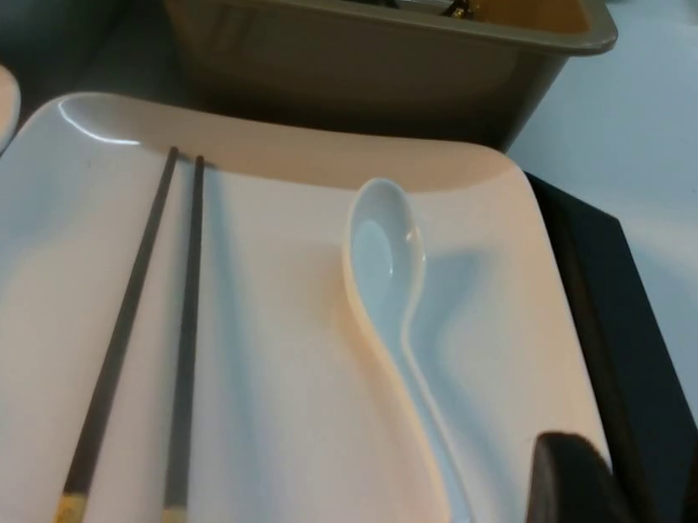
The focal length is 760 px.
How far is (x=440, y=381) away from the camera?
287mm

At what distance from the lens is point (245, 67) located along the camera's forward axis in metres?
0.367

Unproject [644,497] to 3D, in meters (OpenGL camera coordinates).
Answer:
(0.098, -0.078, -0.251)

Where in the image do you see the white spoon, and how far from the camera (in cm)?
(386,257), 33.7 cm

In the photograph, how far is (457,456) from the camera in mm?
262

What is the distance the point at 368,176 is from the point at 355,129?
0.108 feet

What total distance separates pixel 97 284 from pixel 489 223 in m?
0.178

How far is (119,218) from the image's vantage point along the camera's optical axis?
0.333 metres

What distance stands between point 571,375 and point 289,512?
0.408 feet

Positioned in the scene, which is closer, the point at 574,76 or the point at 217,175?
the point at 217,175

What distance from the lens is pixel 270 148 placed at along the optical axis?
378 millimetres

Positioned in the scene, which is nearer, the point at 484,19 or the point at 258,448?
the point at 258,448

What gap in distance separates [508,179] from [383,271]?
0.296 feet

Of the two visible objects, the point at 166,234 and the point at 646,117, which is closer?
the point at 166,234

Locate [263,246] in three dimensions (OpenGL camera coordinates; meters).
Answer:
(-0.037, 0.006, -0.332)

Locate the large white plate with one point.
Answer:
[281,308]

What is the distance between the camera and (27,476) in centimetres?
23.5

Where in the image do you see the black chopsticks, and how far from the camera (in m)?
(120, 341), 0.281 m

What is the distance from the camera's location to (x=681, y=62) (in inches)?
22.10

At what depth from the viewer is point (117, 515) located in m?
0.228
